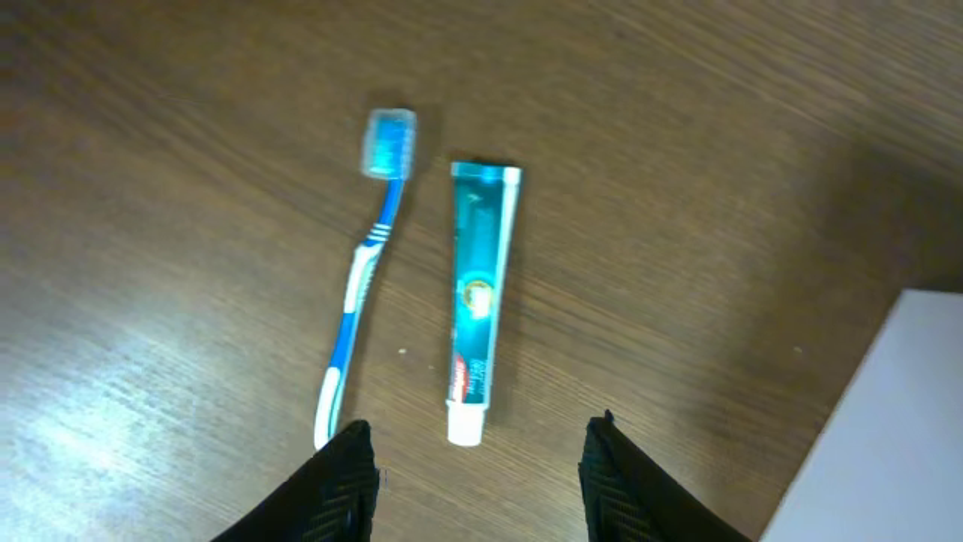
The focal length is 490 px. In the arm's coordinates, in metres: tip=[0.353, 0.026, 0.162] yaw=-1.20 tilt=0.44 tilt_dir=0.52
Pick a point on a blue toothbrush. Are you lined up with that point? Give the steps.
Blue toothbrush: pixel (369, 271)
Spot straight below the gripper: (502, 328)
Error right in the image ~ -0.072 m
Error up in the image ~ 0.030 m
Image right, in the arm's axes = (cos(yaw), sin(yaw)) = (cos(-1.20), sin(-1.20)) = (0.362, -0.932)
Image up, in the arm's axes = (-sin(yaw), cos(yaw)) = (0.932, 0.362)
Move = error right * image right + error up * image up = -0.072 * (0.362, -0.932) + 0.030 * (0.932, 0.362) = (0.002, 0.078) m
Goal = tip + move = (0.353, 0.026) + (0.002, 0.078) = (0.355, 0.104) m
Distance to move = sqrt(0.002**2 + 0.078**2) = 0.078 m
Lined up (within 0.02 m)? 0.078 >= 0.02, so no
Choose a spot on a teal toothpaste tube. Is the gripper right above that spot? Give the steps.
Teal toothpaste tube: pixel (482, 286)
Spot straight below the gripper: (502, 328)
Error right in the image ~ -0.010 m
Error up in the image ~ 0.023 m
Image right, in the arm's axes = (cos(yaw), sin(yaw)) = (cos(-1.20), sin(-1.20)) = (0.362, -0.932)
Image up, in the arm's axes = (-sin(yaw), cos(yaw)) = (0.932, 0.362)
Move = error right * image right + error up * image up = -0.010 * (0.362, -0.932) + 0.023 * (0.932, 0.362) = (0.018, 0.018) m
Goal = tip + move = (0.353, 0.026) + (0.018, 0.018) = (0.371, 0.044) m
Distance to move = sqrt(0.018**2 + 0.018**2) = 0.025 m
Lined up (within 0.02 m)? 0.025 >= 0.02, so no
